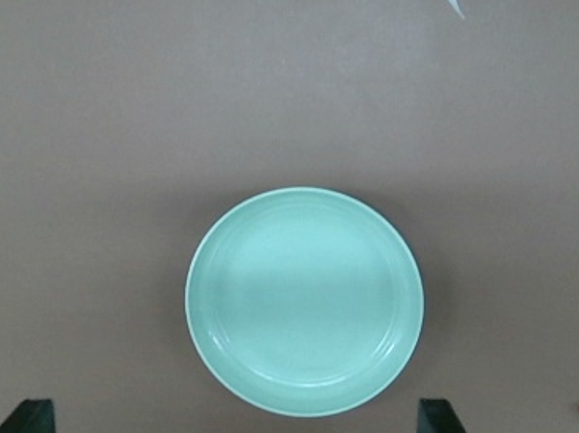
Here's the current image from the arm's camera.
Camera-to-pixel (298,391) range?
A: 1818 mm
B: 545 mm
C: 298 mm
D: 995 mm
-> B
Depth to pixel (48,76), please.
A: 522 mm
B: 917 mm
-> A
Could you estimate how far pixel (421,365) is from the camera?
A: 1153 mm
B: 258 mm
C: 2437 mm
D: 545 mm
-> D
